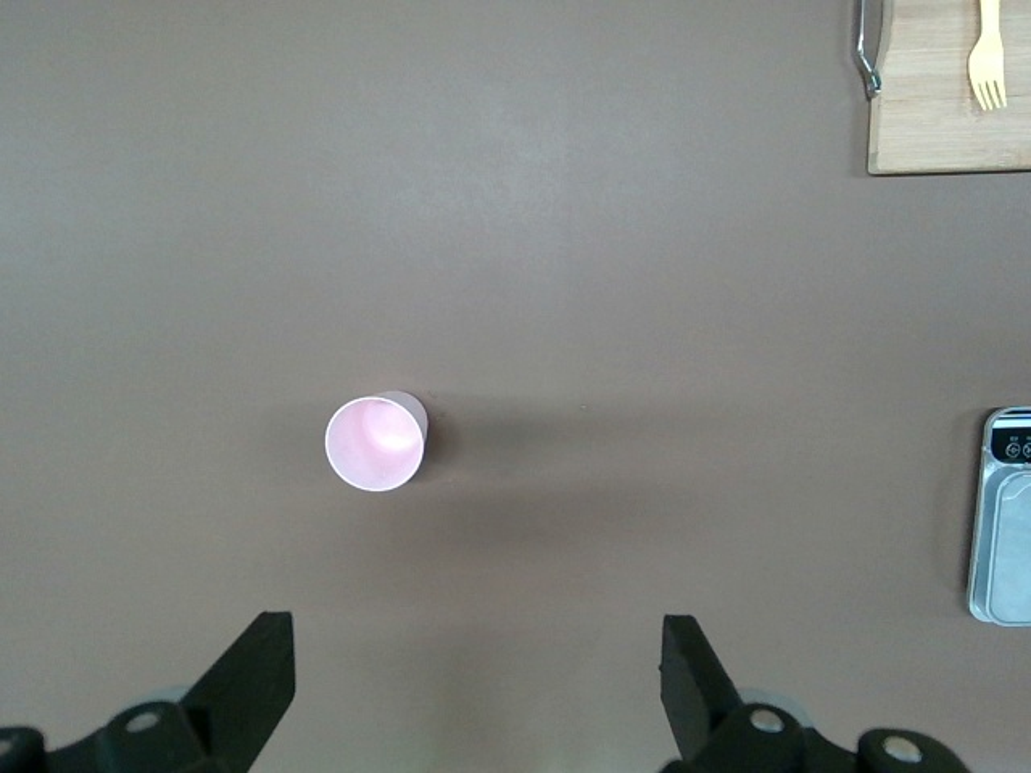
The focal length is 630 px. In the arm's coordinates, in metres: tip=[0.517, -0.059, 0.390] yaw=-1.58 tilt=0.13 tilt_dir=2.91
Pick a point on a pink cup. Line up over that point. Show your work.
Pink cup: at (377, 434)
Spot straight below the gripper: (521, 368)
Offset right in the picture ≈ -0.130 m
Offset up in the picture ≈ -0.056 m
Picture right, in the arm's axes = (cos(yaw), sin(yaw)) = (cos(-1.58), sin(-1.58)) = (-0.009, -1.000)
Picture up, in the arm's axes = (-sin(yaw), cos(yaw)) = (1.000, -0.009)
Move = offset right × picture right + offset up × picture up = -0.130 × (-0.009, -1.000) + (-0.056) × (1.000, -0.009) = (-0.055, 0.131) m
Target = tip + move = (0.517, -0.059) + (-0.055, 0.131) = (0.462, 0.072) m
Distance to move = √((-0.055)² + 0.131²) = 0.142 m
Lined up before the move (within 0.02 m)? 0.142 ≥ 0.02, so no
